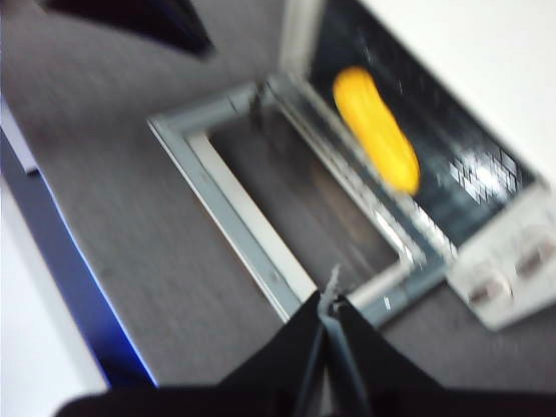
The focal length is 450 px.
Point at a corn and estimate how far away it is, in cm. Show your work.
Location: (378, 129)
Edges: (341, 71), (414, 194)
Size in pixels = √((414 − 341)² + (194 − 71)²) = 143 px
Real size ≈ 13.7 cm
Depth = focal length × real size ÷ size in pixels = 450 × 13.7 ÷ 143 = 43.1 cm
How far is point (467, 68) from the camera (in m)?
0.328
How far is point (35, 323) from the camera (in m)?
0.382
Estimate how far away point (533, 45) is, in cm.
35.2
